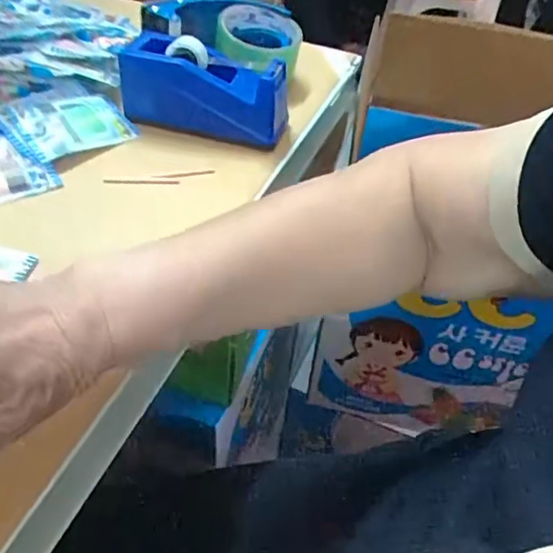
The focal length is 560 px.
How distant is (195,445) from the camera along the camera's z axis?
0.605m

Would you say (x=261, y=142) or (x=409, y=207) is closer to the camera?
(x=409, y=207)

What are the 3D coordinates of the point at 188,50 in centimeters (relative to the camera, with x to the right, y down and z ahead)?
(-7.9, -20.1, 49.7)

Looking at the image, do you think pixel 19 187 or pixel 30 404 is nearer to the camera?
pixel 30 404

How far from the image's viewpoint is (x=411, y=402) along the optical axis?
0.746 metres

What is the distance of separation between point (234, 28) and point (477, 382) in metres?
0.504

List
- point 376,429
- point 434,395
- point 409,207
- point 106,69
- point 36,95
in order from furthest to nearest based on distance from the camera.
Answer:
1. point 376,429
2. point 434,395
3. point 106,69
4. point 36,95
5. point 409,207

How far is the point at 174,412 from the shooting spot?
2.002 feet

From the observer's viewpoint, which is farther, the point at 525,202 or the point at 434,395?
the point at 434,395

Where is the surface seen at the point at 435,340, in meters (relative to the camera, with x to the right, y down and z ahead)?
(0.187, 0.076, 0.660)

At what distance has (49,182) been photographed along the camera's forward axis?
0.460 m

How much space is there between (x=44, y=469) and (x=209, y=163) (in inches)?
11.72

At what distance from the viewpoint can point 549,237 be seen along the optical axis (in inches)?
11.51

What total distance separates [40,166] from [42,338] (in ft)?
0.852

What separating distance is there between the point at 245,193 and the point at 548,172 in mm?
267

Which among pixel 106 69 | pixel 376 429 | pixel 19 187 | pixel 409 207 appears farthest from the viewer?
pixel 376 429

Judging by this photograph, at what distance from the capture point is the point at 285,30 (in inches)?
23.91

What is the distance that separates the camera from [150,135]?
0.528m

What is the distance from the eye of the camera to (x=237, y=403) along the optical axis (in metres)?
0.636

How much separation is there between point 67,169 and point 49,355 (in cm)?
26.5

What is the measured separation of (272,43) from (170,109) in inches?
7.23

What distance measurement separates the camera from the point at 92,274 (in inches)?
11.37

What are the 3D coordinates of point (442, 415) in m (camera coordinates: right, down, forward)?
(0.221, 0.185, 0.743)
